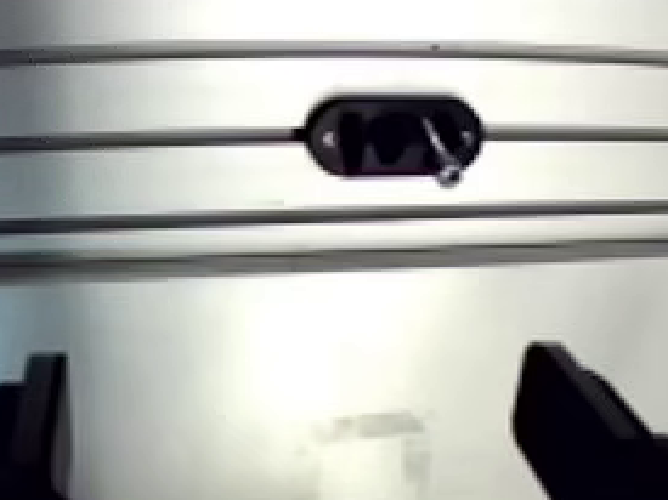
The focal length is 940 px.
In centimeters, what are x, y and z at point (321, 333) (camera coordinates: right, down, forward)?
(-0.7, 5.1, 57.5)

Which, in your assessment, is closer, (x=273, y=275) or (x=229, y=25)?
(x=229, y=25)

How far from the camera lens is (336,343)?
1.907 feet

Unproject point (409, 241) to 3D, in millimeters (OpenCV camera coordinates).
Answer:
(46, -5, 572)

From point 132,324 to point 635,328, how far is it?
1.125 feet

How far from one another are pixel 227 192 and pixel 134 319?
0.093m

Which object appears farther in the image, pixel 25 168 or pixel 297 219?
pixel 297 219

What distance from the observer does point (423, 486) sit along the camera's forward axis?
0.653m

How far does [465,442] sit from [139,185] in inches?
11.56

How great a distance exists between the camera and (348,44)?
20.06 inches

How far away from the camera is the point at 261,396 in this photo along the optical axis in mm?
585

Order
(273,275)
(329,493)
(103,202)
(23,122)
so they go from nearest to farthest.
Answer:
(23,122) → (103,202) → (273,275) → (329,493)

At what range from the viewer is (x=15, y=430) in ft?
0.429

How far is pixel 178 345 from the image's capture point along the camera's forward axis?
0.554m

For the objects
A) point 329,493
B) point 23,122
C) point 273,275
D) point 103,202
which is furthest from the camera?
point 329,493

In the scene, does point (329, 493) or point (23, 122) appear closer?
point (23, 122)

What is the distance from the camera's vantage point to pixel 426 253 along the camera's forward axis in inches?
22.69

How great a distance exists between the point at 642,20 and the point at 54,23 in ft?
1.135

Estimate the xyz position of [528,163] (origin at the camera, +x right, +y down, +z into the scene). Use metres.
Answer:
(0.120, -0.052, 0.564)

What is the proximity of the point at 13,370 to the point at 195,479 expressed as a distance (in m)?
0.148

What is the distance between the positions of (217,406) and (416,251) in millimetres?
158

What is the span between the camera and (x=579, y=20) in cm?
53.0

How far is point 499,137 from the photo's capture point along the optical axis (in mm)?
556
